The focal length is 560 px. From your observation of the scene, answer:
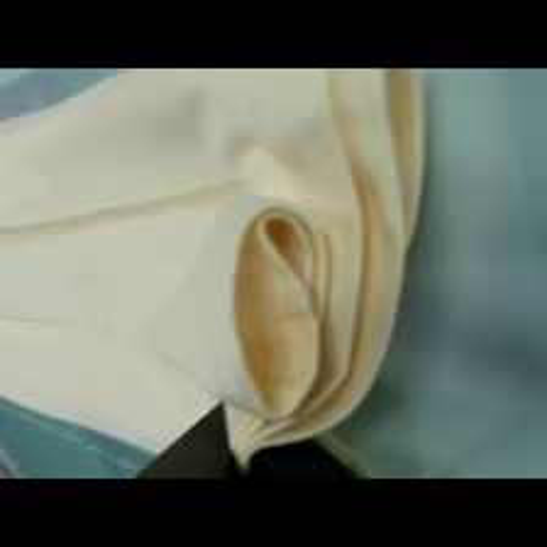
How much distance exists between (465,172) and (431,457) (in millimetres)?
104

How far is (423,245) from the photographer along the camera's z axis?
16.7 centimetres

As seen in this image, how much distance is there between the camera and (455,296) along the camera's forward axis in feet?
0.551

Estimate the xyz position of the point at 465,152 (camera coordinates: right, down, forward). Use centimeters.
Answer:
(6.0, -4.0, 14.7)

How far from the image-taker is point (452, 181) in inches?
6.03

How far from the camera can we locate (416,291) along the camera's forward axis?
17.4 cm

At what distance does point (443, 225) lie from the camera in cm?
16.1

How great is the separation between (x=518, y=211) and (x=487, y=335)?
0.132 ft

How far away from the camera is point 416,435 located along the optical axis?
200mm

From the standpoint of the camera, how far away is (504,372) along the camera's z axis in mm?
167

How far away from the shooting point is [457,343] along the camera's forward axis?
0.174 metres

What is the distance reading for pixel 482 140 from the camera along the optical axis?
142mm

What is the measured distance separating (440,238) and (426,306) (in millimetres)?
23

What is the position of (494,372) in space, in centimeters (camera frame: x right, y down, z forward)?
(7.8, 2.1, 17.0)

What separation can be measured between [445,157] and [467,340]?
2.22 inches

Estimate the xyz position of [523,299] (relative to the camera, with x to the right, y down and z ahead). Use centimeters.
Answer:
(7.8, -0.1, 15.3)

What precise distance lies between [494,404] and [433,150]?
0.266 ft
